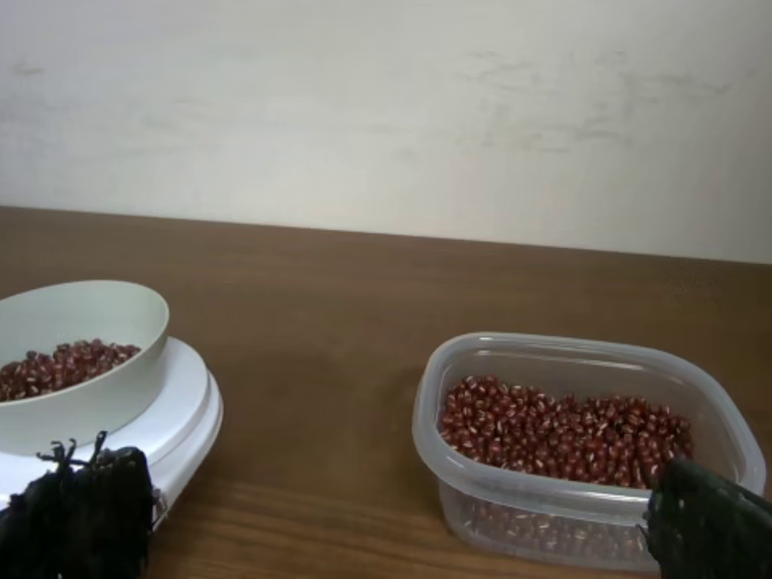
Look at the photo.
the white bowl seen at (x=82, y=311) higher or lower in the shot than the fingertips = higher
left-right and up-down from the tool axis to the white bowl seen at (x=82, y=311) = left 0.213 metres, then down 0.082 metres
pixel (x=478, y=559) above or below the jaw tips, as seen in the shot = below
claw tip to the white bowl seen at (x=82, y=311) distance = 0.321 metres
